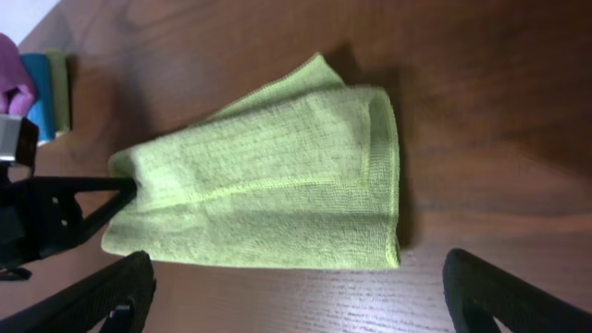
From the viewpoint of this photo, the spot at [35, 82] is 400 mm away.
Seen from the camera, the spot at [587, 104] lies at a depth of 124 mm.
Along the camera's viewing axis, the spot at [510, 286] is 68 mm out.
